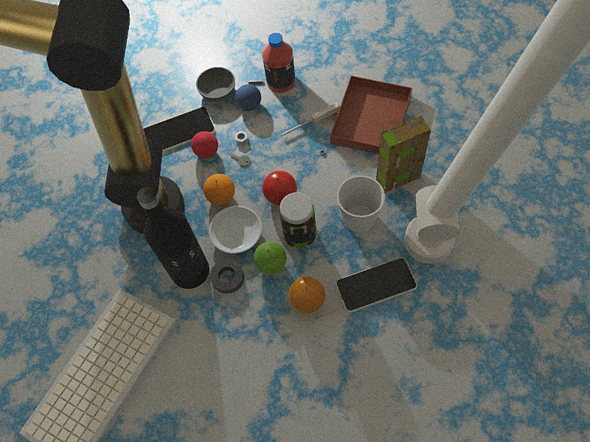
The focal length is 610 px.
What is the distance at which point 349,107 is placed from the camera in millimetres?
1337

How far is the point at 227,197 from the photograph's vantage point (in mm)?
1214

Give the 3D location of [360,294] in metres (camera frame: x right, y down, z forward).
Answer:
(0.122, 0.137, 1.136)

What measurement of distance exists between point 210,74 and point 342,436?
82.6 cm

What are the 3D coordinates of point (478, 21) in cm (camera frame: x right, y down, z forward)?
(42.9, -46.7, 142.9)

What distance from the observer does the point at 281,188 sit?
3.902 feet

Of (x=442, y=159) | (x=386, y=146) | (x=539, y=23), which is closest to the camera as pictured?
(x=386, y=146)

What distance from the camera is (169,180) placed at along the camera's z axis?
1246mm

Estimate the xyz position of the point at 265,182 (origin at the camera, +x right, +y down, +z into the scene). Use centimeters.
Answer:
(-5.9, -7.6, 120.6)

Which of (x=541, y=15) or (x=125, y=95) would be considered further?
(x=541, y=15)

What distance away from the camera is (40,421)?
1.060 metres

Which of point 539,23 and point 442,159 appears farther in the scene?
point 539,23

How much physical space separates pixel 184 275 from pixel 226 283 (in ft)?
0.270

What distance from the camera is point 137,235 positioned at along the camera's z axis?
48.52 inches

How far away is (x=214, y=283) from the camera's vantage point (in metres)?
1.153

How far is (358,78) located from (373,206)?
31.9 cm

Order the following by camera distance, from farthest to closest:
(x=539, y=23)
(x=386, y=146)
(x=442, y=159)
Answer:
(x=539, y=23) → (x=442, y=159) → (x=386, y=146)

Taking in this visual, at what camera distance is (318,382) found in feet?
3.530

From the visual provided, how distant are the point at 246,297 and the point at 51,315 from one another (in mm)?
375

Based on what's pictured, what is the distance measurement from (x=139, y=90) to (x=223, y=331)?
61.8 centimetres

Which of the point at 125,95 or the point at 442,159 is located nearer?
the point at 125,95

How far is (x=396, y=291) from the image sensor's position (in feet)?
3.721

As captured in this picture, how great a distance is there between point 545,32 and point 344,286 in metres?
0.607
